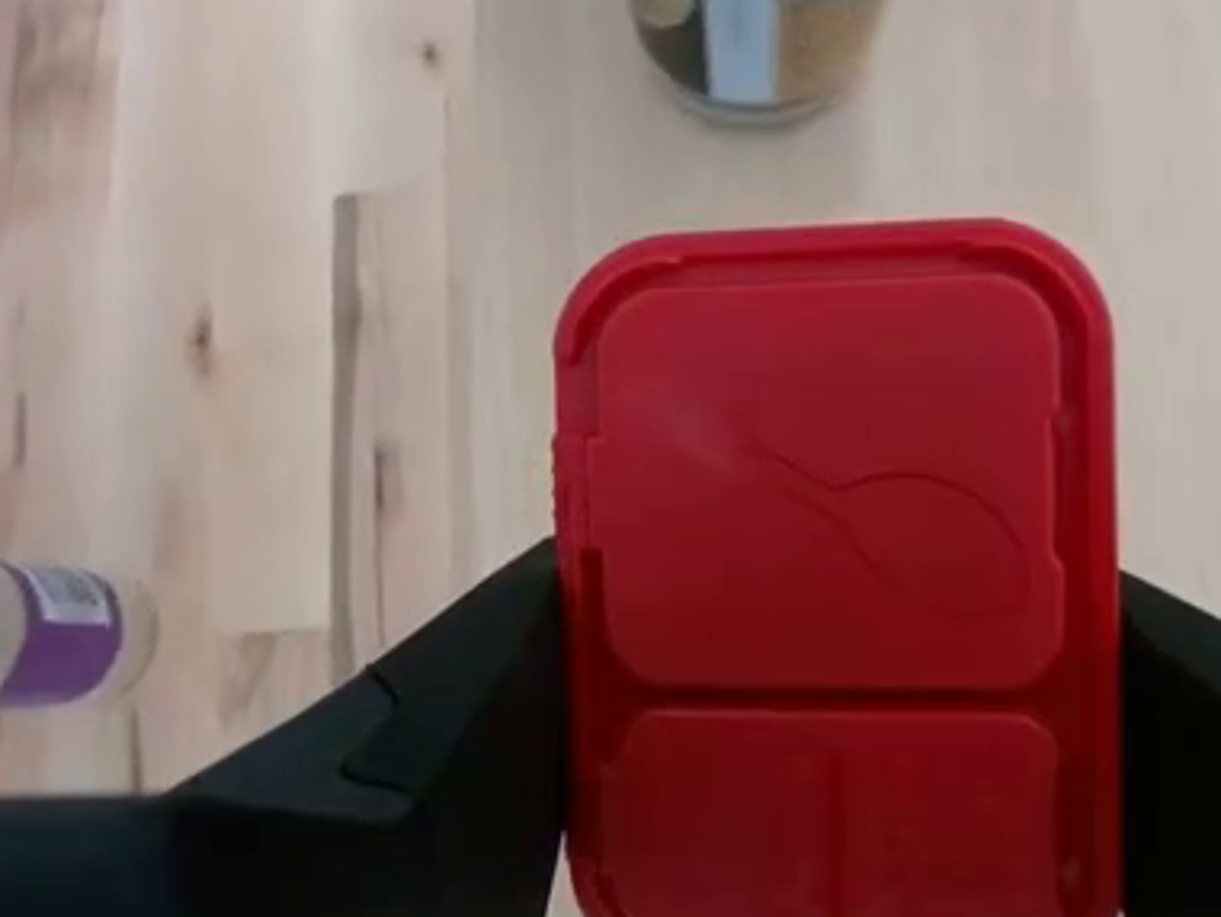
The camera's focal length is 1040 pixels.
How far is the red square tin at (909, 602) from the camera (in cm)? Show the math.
Real span: about 4.6 cm
Endpoints: (564, 607), (1118, 600)
Span in pixels = sqrt((1118 - 564)^2 + (607 - 600)^2) = 554 px
Depth = focal length * real span / span in pixels = 1040 * 4.6 / 554 = 8.6 cm
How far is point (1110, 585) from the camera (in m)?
0.084
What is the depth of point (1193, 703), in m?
0.077
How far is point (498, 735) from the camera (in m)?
0.071
